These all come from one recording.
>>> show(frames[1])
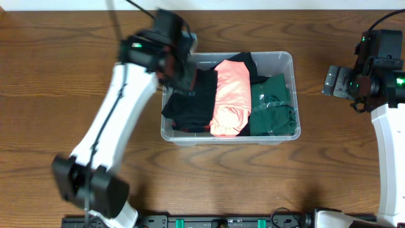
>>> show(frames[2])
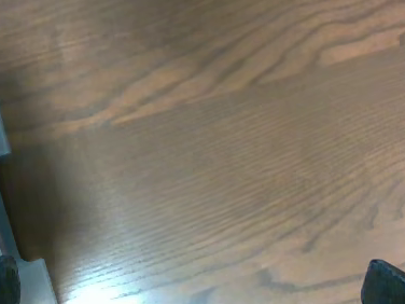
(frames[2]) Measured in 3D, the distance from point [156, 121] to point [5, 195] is 15.9 centimetres.
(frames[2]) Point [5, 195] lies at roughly 32.1 centimetres from the camera.
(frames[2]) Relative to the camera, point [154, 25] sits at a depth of 35.5 centimetres.
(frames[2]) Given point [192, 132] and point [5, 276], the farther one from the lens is point [192, 132].
